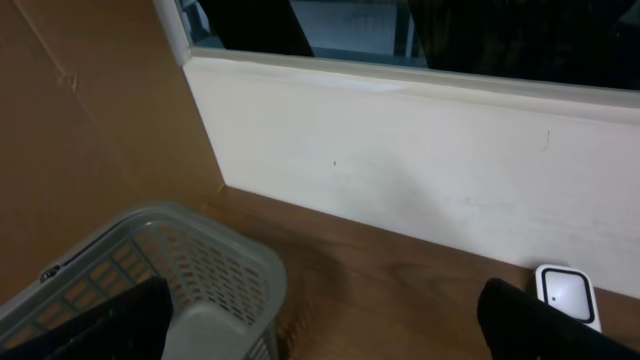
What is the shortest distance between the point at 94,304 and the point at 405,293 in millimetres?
541

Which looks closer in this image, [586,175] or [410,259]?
[586,175]

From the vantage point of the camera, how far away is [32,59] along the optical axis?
1.503ft

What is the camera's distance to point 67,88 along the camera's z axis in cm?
50.8

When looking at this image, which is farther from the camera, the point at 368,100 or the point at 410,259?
the point at 410,259

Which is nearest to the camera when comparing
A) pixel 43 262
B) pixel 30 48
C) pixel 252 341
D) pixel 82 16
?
pixel 252 341

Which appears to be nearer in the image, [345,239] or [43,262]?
[43,262]

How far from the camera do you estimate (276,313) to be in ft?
1.176

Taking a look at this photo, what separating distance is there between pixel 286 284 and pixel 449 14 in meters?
0.444

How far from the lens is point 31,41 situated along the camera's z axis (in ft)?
1.486

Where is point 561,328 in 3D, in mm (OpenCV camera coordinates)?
(47, 29, 63)

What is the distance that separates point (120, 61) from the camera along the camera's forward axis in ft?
1.882

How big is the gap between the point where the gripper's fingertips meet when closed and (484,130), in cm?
51.5

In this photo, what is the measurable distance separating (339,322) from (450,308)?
0.218 meters

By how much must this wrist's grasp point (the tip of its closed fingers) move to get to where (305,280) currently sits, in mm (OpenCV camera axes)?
(-36, 181, 603)

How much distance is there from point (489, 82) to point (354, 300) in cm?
46.8

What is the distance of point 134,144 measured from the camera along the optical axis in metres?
0.642

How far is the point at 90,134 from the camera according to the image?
55.8 centimetres

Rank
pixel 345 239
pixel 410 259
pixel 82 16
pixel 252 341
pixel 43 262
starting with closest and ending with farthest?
pixel 252 341 → pixel 82 16 → pixel 43 262 → pixel 410 259 → pixel 345 239

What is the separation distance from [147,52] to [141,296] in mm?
668

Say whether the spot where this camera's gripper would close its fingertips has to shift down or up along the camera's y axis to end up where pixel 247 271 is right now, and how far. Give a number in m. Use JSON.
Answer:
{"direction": "down", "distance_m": 0.092}

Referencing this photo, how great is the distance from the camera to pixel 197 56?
693 millimetres

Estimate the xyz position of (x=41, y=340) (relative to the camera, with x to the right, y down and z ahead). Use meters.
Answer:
(-0.053, 0.030, 0.060)

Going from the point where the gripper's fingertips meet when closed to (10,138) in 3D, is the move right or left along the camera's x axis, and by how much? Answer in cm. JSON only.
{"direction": "left", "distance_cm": 44.5}

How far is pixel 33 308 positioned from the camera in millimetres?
403

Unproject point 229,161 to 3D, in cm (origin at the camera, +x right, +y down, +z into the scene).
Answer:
(-24.7, -5.1, 86.2)

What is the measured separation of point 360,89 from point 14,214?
1.897 feet
